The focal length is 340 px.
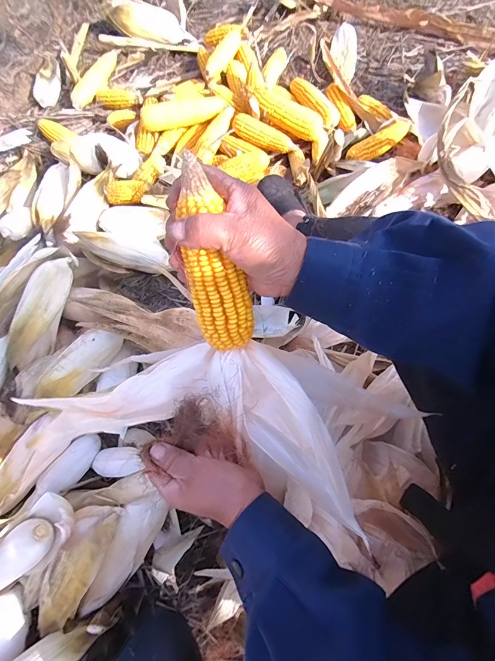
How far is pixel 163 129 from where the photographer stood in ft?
2.577

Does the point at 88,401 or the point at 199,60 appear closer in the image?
the point at 88,401

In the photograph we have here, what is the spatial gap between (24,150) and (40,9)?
636 mm

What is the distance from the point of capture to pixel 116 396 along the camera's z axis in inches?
13.03

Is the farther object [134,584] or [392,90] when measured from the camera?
[392,90]

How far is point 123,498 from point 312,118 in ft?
2.783

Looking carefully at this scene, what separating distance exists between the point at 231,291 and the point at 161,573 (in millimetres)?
488

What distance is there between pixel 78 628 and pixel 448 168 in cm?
100.5

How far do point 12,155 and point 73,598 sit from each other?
91.9 cm

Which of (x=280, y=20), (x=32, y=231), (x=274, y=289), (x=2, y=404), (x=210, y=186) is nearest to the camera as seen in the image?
(x=210, y=186)

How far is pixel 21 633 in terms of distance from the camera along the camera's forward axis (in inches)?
19.53

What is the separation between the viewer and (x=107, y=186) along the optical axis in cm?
72.1

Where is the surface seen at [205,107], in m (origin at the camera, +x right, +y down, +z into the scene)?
(-0.097, -0.522, 0.792)

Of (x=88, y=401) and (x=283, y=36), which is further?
(x=283, y=36)

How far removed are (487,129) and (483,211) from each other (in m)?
0.204

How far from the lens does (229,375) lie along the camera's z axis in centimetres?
32.8

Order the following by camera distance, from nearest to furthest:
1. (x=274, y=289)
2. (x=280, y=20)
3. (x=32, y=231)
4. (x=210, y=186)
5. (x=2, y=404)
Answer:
(x=210, y=186)
(x=274, y=289)
(x=2, y=404)
(x=32, y=231)
(x=280, y=20)

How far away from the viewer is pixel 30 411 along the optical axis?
20.69 inches

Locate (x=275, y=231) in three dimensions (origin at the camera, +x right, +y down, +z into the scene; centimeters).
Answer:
(2.1, -7.4, 25.3)

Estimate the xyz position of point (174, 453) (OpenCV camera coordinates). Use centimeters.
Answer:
(-6.9, 11.6, 32.2)

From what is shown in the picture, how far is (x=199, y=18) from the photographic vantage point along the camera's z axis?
105.0cm

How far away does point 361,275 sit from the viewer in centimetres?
26.5

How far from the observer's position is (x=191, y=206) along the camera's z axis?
9.80 inches
